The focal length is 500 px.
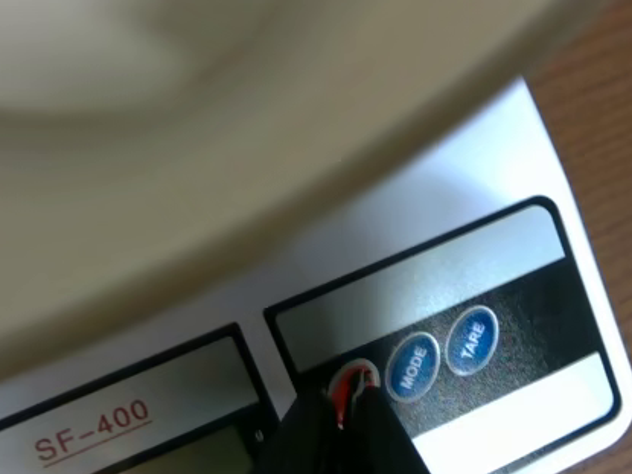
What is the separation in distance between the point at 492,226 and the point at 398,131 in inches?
1.13

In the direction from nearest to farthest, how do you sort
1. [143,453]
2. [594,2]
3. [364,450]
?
[364,450]
[143,453]
[594,2]

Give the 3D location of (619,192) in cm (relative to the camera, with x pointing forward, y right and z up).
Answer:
(12.8, 8.2, 1.2)

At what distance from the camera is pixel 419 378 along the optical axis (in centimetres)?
10.4

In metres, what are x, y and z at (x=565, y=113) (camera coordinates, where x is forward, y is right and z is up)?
(0.129, 0.067, 0.033)

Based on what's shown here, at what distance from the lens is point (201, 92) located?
113 millimetres

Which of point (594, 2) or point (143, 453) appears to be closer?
point (143, 453)

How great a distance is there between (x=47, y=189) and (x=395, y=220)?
0.074 meters

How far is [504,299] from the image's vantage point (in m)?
0.105

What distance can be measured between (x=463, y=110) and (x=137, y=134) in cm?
7.2

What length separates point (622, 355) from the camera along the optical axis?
0.355 ft

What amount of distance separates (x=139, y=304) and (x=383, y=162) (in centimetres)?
5.7

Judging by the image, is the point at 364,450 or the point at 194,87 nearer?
the point at 364,450

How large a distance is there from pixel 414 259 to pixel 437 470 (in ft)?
0.152

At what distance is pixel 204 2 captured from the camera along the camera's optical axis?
0.119 metres

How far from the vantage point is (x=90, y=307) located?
0.100m

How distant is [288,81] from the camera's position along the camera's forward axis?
0.109m

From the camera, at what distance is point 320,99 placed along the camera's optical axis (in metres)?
0.106

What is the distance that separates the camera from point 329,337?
0.102 metres

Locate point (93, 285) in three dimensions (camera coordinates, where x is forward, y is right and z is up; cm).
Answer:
(10.1, -4.4, -1.0)

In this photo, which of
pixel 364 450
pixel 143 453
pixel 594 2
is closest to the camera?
pixel 364 450

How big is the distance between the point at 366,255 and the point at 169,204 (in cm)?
4.1

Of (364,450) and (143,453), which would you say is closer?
(364,450)
